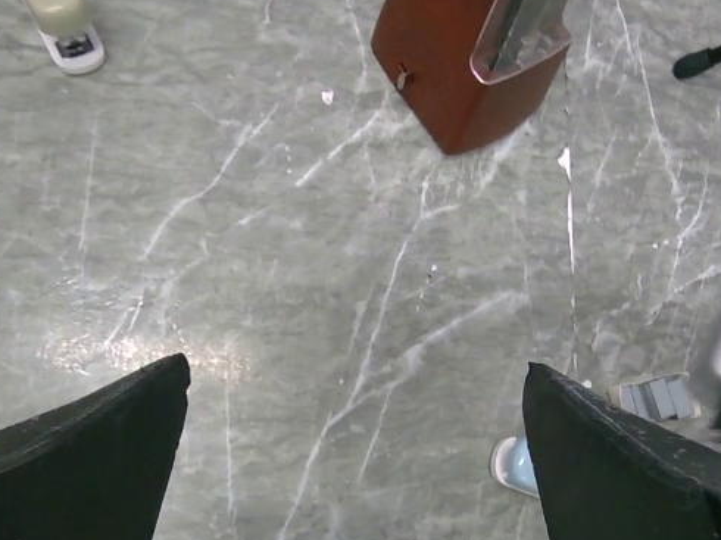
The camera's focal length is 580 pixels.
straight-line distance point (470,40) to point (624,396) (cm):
24.3
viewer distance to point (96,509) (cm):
10.1
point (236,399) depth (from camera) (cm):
32.7
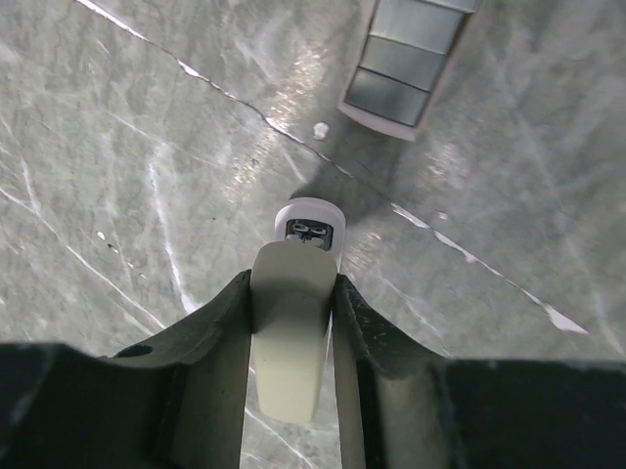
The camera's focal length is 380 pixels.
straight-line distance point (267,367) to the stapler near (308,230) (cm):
5.8
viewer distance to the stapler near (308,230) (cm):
15.8
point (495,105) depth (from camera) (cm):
13.6
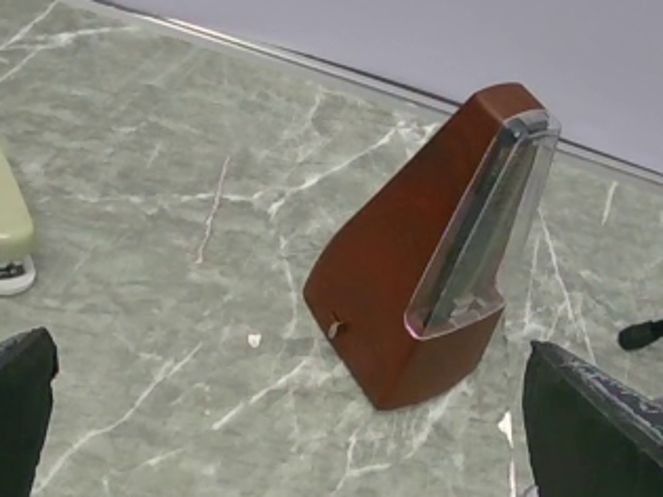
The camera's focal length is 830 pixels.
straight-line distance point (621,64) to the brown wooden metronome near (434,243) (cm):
36.5
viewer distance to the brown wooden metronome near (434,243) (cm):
45.5
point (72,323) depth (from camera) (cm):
49.1
